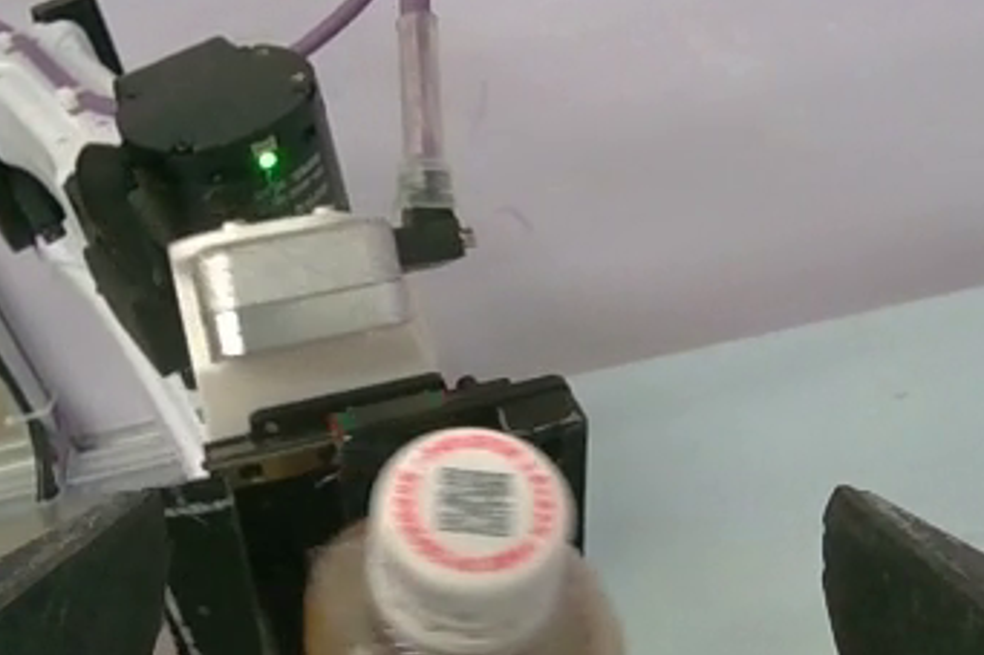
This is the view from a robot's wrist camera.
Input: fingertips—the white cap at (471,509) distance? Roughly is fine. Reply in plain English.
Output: Straight-line range from the fingertips to the white cap at (471,509): 0.03 m.
